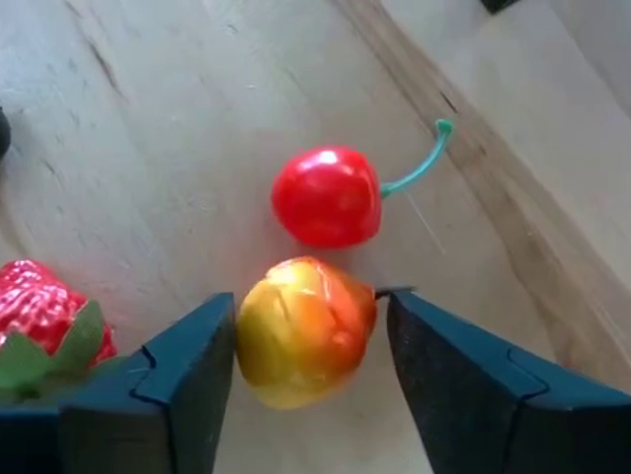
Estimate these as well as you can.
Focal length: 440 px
**Question:** Keeping the orange-and-yellow fruit at (306, 316) where it is, which way must the red fruit at (26, 303) be moved to reach it, right or left? Answer in JSON.
**Answer:** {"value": "right"}

**Question:** Is the width of the orange-and-yellow fruit at (306, 316) small enough for fingers that open to 1 cm? Answer in JSON.
**Answer:** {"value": false}

